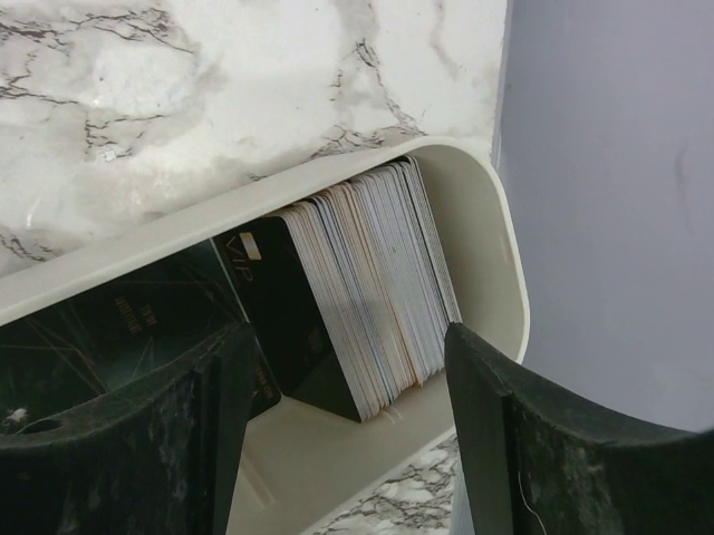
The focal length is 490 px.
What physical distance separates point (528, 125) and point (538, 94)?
19 millimetres

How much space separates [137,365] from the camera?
190mm

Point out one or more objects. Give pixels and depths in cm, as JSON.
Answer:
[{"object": "credit cards", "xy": [368, 289], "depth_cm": 17.5}]

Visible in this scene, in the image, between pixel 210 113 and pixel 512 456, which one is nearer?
pixel 512 456

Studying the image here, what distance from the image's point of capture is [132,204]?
0.604 ft

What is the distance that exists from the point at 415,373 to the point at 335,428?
3.7 centimetres

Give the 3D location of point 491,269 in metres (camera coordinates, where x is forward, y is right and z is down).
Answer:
(0.193, 0.054, 0.001)

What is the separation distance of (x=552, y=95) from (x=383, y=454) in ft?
0.74

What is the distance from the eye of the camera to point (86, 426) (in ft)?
0.23

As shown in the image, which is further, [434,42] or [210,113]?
[434,42]

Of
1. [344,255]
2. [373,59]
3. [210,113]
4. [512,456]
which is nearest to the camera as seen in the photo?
[512,456]

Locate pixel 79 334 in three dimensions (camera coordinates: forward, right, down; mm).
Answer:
(178, -102, 25)

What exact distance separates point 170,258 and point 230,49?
0.09 m

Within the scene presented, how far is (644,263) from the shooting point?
24.3 centimetres

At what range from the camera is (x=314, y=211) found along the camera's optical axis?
16.2 cm

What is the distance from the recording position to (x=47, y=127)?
0.17 metres

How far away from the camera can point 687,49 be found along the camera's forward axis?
8.66 inches

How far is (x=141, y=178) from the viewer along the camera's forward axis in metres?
0.18
